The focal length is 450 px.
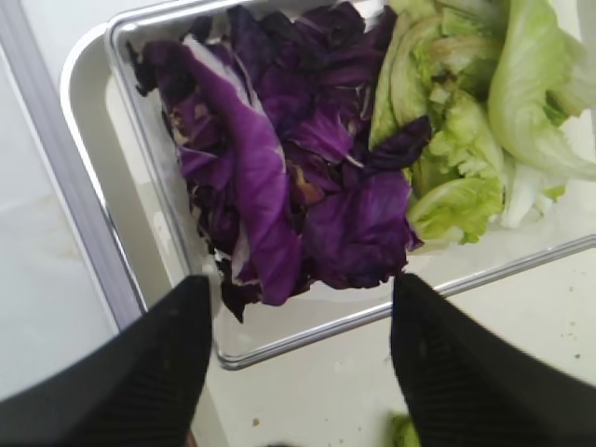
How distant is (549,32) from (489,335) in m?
0.148

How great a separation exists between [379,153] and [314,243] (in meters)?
0.049

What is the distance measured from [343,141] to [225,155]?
5.0 cm

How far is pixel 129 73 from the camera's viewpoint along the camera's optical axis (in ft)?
0.521

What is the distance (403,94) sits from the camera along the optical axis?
199 mm

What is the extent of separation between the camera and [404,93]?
199 millimetres

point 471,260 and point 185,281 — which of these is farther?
point 471,260

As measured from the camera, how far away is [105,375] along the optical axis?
7.2 centimetres

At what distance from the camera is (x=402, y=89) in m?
0.199

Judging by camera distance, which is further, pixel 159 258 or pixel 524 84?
pixel 159 258

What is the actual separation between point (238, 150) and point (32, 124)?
9.4 centimetres

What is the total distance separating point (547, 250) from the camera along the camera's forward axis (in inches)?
9.85

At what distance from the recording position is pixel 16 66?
0.190 m

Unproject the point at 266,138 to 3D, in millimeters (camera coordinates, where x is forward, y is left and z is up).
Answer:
(171, 12, 24)

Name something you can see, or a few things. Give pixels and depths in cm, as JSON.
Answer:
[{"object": "purple cabbage", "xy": [279, 187], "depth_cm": 17.6}]

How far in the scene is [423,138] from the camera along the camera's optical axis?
20.0cm

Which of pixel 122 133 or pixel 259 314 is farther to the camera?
pixel 259 314

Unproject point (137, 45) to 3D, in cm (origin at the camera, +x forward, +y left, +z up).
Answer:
(16.3, 5.7, 5.6)
